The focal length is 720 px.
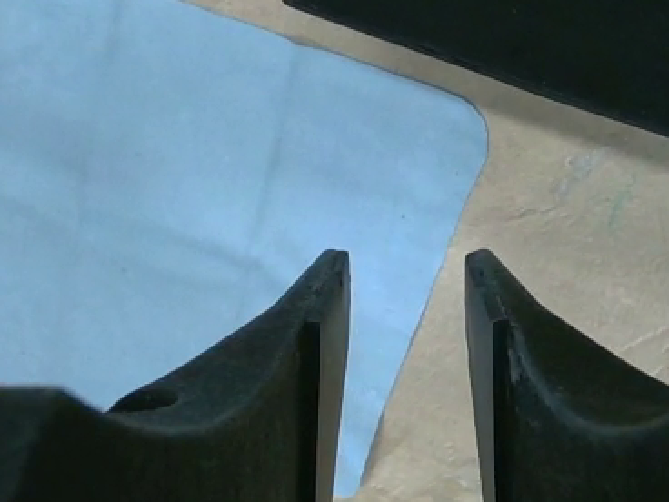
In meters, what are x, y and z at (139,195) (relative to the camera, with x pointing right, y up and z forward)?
(-0.053, 0.016, 0.202)

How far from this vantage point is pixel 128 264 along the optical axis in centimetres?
21.2

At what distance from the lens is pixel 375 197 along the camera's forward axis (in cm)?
18.8

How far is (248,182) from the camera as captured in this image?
0.194m

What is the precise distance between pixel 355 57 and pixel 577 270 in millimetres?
80

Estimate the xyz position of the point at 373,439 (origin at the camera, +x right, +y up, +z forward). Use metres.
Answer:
(0.012, -0.056, 0.221)

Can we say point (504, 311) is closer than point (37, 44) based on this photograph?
Yes

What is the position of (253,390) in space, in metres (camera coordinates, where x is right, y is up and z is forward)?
(-0.008, -0.015, 0.080)

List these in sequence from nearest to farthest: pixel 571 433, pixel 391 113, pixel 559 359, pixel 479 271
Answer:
1. pixel 571 433
2. pixel 559 359
3. pixel 479 271
4. pixel 391 113

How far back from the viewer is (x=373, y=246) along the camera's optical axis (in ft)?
0.636

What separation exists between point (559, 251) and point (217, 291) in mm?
96

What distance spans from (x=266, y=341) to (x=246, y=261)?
0.355 ft

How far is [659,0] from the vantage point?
143 millimetres

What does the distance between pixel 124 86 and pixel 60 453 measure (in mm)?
166

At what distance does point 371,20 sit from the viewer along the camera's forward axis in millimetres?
129

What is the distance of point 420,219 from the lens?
18.8cm

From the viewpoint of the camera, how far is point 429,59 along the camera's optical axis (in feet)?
0.557

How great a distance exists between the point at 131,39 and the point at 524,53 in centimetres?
10.4

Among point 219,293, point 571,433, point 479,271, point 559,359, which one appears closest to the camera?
point 571,433

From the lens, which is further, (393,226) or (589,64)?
(393,226)

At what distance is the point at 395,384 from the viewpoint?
0.692ft

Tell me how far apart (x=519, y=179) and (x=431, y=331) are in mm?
51
